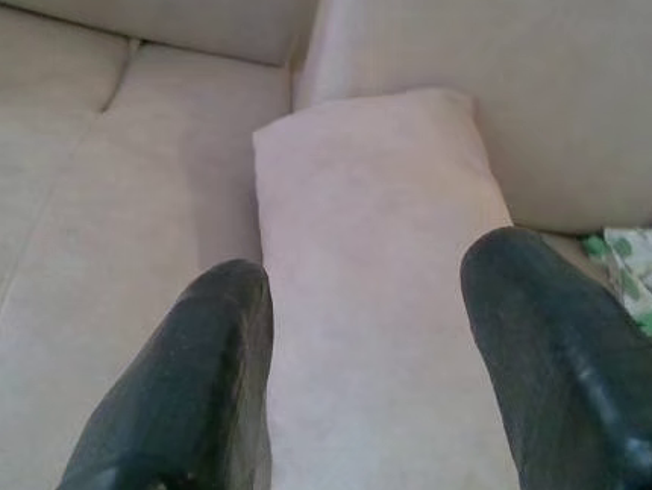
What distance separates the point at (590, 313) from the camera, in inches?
2.8 in.
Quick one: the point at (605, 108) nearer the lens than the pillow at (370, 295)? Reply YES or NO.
NO
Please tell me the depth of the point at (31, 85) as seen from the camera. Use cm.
81.8 cm or so.
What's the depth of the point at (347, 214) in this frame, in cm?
About 60.4 cm.
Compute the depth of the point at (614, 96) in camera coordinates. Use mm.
The depth is 866 mm.
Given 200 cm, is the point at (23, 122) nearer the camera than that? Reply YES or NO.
YES
